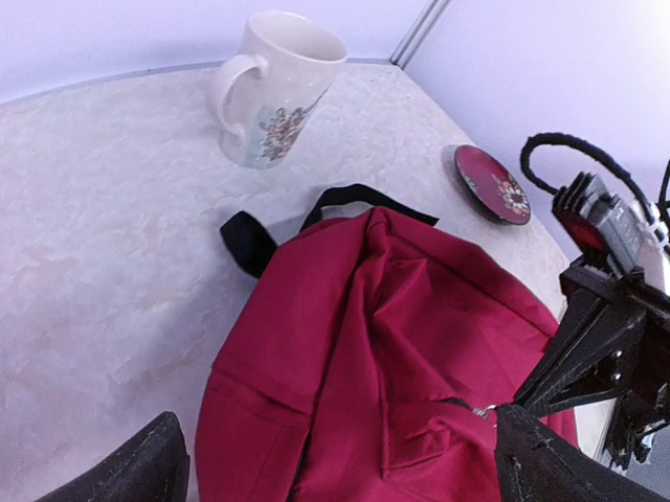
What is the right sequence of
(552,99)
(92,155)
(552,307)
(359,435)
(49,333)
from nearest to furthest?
(359,435) → (49,333) → (92,155) → (552,307) → (552,99)

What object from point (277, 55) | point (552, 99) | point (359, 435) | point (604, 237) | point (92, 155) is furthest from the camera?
point (552, 99)

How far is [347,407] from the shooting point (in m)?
0.183

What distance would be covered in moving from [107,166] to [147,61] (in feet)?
0.641

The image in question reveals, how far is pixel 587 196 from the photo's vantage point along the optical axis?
13.8 cm

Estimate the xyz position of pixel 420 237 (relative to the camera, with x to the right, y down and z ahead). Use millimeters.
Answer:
(73, -12, 315)

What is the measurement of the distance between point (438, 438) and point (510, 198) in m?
0.494

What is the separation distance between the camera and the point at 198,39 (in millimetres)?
409

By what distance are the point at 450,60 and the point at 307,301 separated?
2.149ft

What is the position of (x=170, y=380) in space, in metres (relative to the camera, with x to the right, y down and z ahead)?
(-0.112, 0.087, 0.223)

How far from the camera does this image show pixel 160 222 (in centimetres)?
28.3

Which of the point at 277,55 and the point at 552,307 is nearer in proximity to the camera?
the point at 277,55

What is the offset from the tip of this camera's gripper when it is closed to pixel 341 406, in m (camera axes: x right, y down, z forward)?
(0.002, 0.031, 0.090)

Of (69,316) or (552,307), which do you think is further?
(552,307)

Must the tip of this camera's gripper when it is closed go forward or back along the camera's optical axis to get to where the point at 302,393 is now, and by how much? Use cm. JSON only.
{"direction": "forward", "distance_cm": 9.4}

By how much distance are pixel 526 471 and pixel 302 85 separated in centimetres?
28.8

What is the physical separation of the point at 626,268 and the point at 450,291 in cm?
18.0

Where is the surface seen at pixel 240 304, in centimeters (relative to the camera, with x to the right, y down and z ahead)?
(-7.4, 4.1, 27.7)

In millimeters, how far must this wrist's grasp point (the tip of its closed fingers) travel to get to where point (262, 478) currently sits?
89

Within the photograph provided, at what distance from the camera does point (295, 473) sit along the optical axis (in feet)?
0.510

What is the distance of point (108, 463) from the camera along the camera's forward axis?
2.44 inches

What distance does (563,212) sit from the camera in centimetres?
15.0

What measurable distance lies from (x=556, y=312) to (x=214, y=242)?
0.454 metres

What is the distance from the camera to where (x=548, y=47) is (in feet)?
1.678

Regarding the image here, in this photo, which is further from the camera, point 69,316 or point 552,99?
point 552,99

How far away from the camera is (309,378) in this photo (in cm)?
19.6

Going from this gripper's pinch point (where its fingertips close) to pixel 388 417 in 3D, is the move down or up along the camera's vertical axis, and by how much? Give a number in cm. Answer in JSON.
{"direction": "down", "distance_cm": 3.5}
